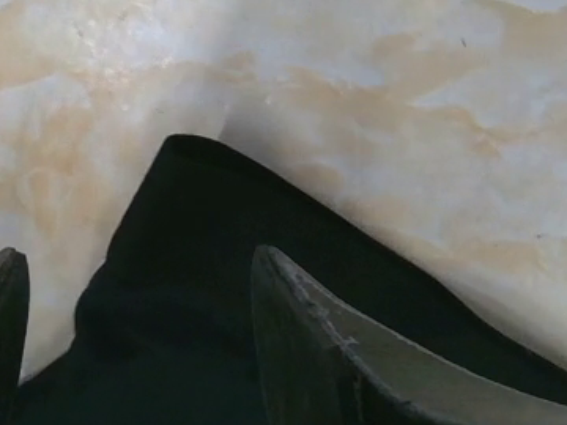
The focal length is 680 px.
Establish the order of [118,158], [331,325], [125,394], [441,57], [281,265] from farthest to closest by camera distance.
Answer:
[125,394] → [118,158] → [441,57] → [281,265] → [331,325]

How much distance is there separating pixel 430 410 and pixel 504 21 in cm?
12.0

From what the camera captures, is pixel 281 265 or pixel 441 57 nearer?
pixel 281 265

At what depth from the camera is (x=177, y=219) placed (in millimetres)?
190

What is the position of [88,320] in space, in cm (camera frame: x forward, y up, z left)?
(20.8, -3.4, 6.1)

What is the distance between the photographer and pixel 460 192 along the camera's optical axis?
17.9 cm

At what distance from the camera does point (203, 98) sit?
0.185 m

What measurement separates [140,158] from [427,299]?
0.284 ft

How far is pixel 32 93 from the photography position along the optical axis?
0.196 metres

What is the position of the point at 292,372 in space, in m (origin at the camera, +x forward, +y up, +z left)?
(0.111, -0.025, -0.001)

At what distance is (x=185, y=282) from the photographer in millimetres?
194

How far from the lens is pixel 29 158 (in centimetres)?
20.4

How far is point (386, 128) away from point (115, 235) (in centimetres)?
8.4

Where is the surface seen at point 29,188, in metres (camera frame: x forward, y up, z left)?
(0.207, 0.007, 0.081)

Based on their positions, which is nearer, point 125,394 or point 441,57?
point 441,57

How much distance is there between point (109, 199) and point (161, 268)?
0.091ft

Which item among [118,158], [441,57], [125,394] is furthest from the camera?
[125,394]

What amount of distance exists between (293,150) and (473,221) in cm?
4.8

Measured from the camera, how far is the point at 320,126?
7.12 inches

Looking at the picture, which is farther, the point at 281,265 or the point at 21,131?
the point at 21,131

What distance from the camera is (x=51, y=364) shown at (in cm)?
22.6

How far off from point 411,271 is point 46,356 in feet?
0.408

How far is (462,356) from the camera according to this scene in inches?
7.34
